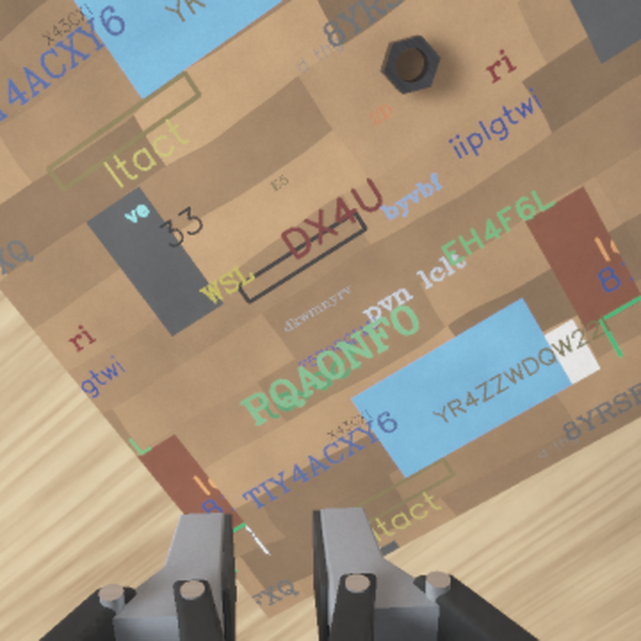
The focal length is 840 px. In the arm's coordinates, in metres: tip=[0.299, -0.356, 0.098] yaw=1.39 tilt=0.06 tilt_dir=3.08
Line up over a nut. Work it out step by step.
Nut: pixel (426, 72)
Where the gripper would land: (267, 337)
Gap right in the picture: about 0.053 m
Gap up in the picture: about 0.092 m
Picture right, in the arm's axes = (cos(yaw), sin(yaw)) = (cos(1.39), sin(1.39)) = (0.180, 0.984)
Picture up, in the arm's axes = (-sin(yaw), cos(yaw)) = (-0.984, 0.180)
Move = gap right * picture right + gap up * picture up = 0.053 * (0.180, 0.984) + 0.092 * (-0.984, 0.180) = (-0.081, 0.069) m
Goal = tip + move = (0.299, -0.356) + (-0.081, 0.069) = (0.218, -0.287) m
Distance to move = sqrt((-0.081)^2 + 0.069^2) = 0.106 m
Already lined up (within 0.02 m)? 0.106 >= 0.02, so no
